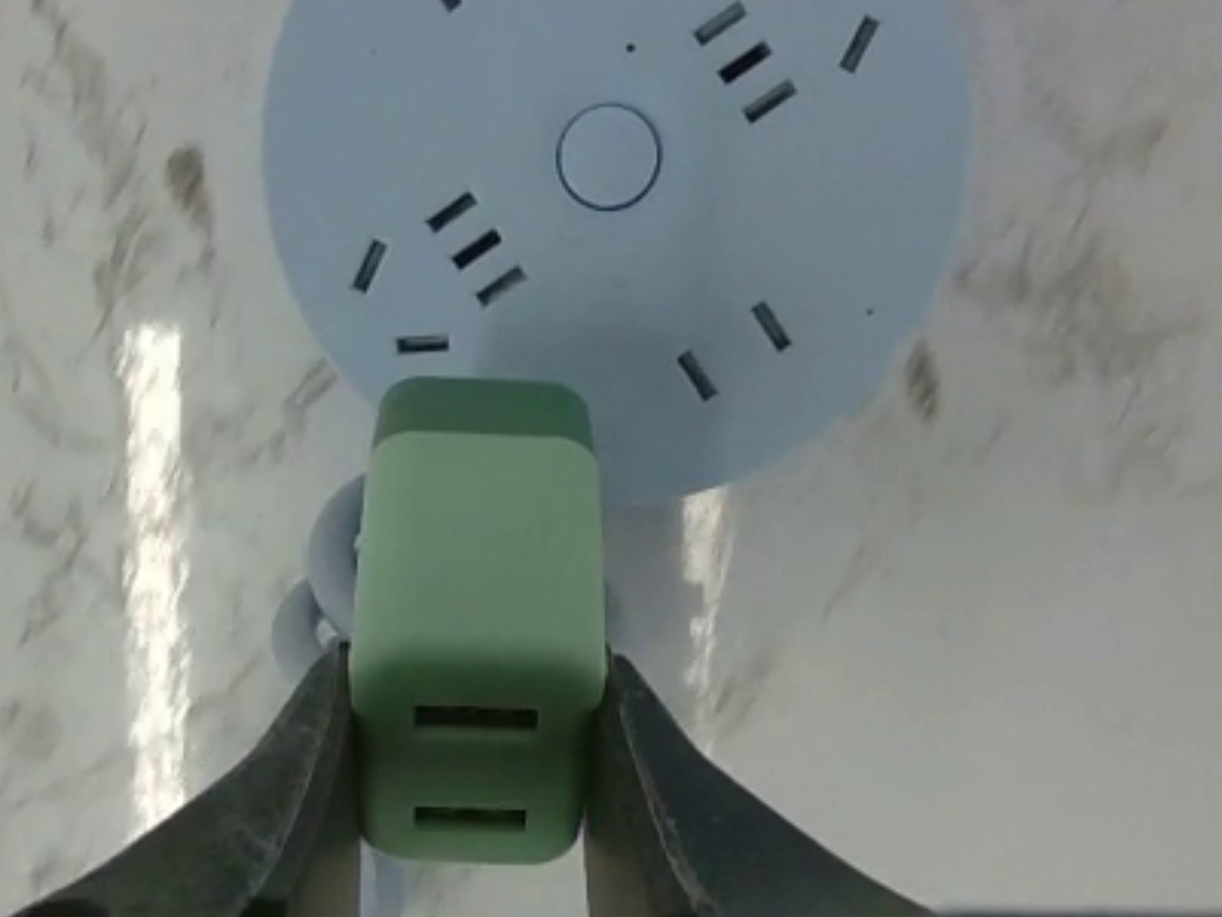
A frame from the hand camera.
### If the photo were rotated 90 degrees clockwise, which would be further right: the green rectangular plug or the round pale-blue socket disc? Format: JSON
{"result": "the round pale-blue socket disc"}

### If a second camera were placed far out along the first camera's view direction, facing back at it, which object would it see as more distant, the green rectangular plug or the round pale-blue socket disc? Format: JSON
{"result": "the green rectangular plug"}

